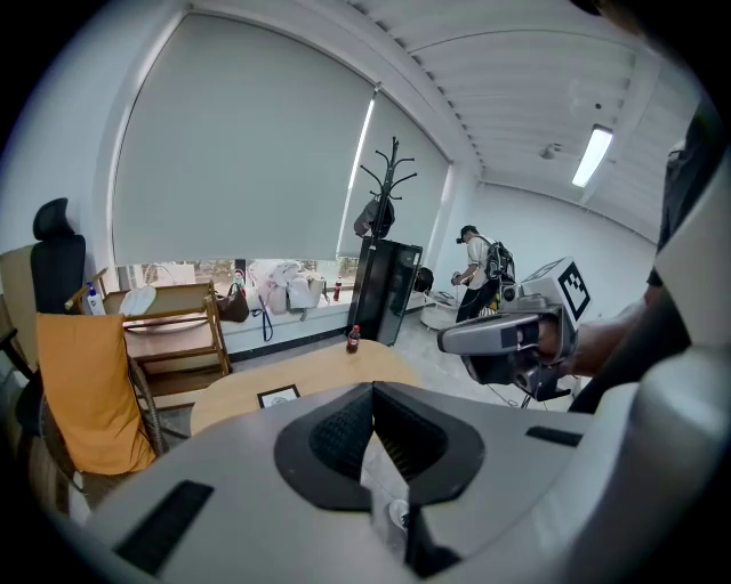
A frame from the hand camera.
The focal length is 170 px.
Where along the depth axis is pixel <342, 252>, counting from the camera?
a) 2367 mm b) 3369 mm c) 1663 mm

c) 1663 mm

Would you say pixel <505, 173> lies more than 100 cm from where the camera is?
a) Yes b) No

a) Yes

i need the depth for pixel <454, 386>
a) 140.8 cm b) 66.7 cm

a) 140.8 cm

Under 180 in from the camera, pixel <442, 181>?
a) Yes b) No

a) Yes

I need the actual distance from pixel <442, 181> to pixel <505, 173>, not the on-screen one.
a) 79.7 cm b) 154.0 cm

b) 154.0 cm

